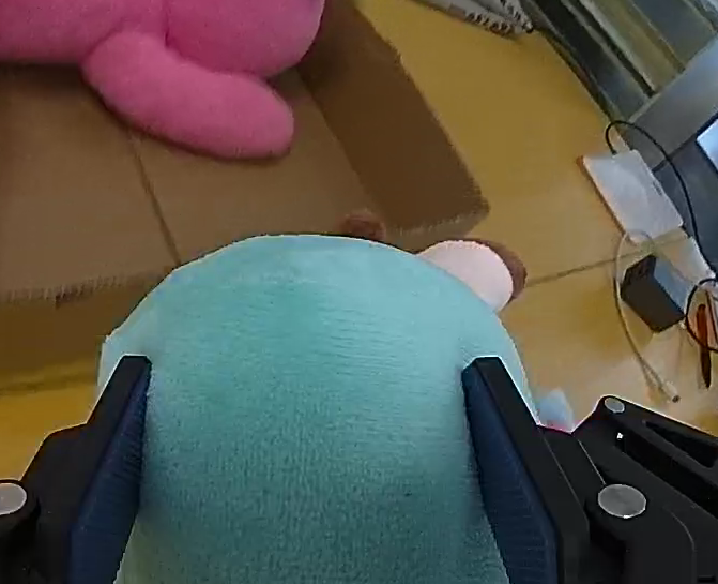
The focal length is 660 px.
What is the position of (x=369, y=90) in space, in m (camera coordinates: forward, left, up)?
(0.451, -0.009, 0.142)

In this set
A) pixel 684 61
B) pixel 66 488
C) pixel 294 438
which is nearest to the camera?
pixel 66 488

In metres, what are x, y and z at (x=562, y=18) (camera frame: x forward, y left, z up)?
(0.935, -0.327, 0.417)

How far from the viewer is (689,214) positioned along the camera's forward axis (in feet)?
2.750

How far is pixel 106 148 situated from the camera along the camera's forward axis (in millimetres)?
351

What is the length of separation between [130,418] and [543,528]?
6.2cm

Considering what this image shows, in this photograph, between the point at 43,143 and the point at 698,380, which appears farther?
the point at 698,380

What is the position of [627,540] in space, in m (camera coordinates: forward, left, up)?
(0.071, -0.032, -0.030)

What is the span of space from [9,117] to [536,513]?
34.8 centimetres

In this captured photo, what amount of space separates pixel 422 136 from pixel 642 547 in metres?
0.380

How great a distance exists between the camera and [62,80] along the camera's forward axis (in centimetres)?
35.5

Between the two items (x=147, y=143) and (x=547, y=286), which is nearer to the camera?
(x=147, y=143)

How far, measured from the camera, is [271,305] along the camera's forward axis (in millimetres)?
109

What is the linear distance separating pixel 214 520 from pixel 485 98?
0.655 m

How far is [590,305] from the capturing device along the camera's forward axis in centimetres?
57.5

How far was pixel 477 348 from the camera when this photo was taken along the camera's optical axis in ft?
0.406

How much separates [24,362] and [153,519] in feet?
0.603

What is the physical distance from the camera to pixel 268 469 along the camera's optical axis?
0.098 meters

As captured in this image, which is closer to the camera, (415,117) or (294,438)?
(294,438)

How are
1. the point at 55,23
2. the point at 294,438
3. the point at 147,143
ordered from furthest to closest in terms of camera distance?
1. the point at 147,143
2. the point at 55,23
3. the point at 294,438

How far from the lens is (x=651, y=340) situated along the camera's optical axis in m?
0.608

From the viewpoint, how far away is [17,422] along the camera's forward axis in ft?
0.845
